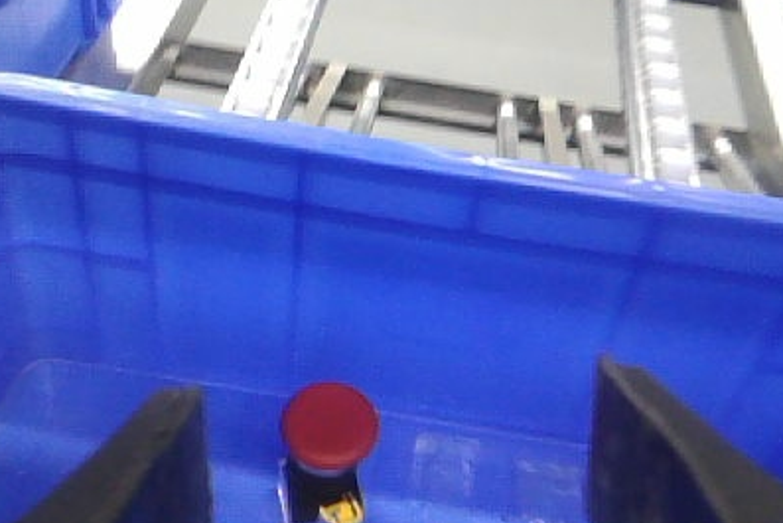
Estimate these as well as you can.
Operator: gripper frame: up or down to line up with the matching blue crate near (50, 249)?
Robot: down
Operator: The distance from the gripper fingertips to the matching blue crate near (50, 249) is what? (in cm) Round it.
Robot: 34 cm
